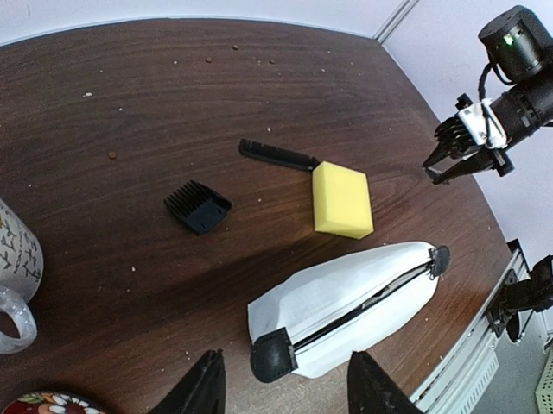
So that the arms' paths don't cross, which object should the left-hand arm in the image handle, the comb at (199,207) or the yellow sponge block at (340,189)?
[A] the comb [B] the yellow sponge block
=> A
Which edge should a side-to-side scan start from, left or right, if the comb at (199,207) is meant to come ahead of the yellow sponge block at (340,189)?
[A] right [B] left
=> B
